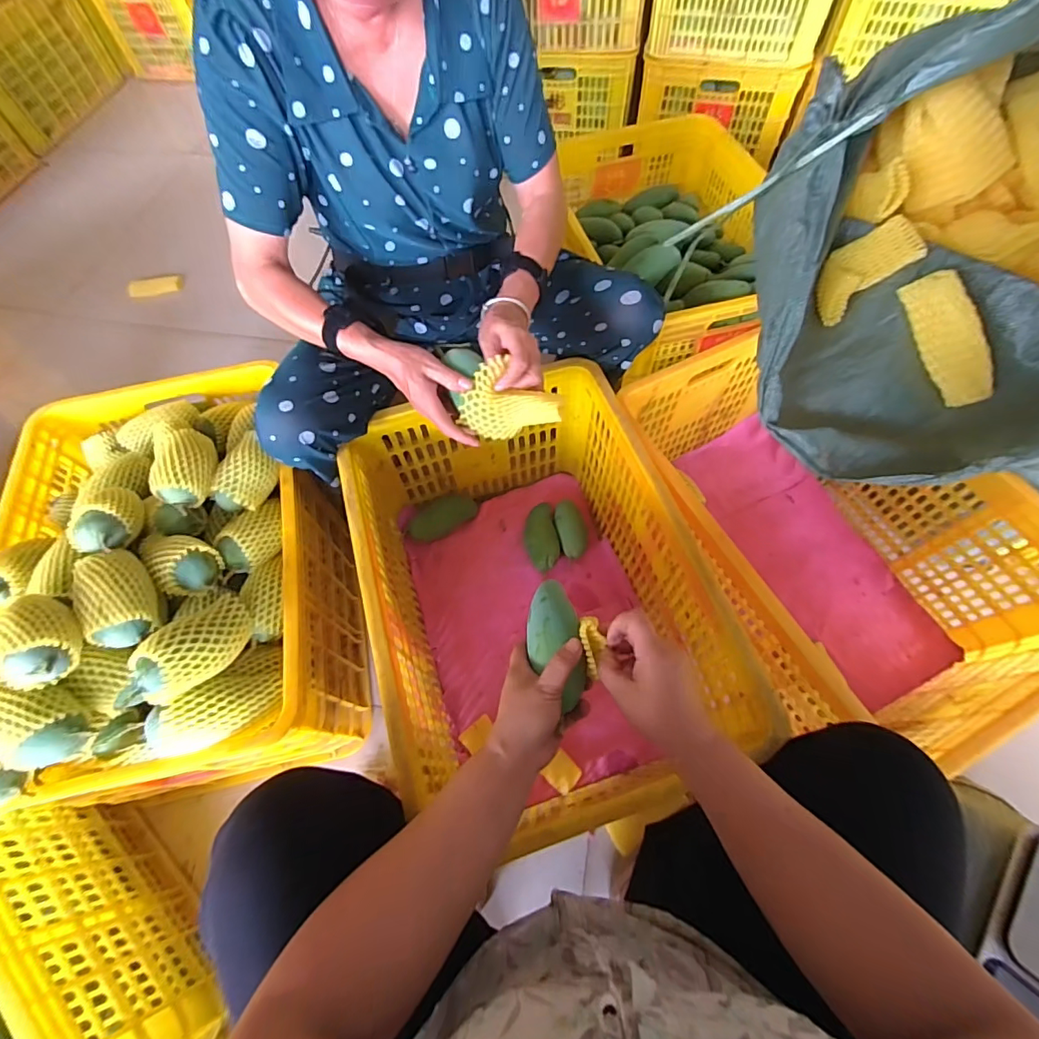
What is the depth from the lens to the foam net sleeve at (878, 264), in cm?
51.0
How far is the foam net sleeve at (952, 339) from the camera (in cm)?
46.8
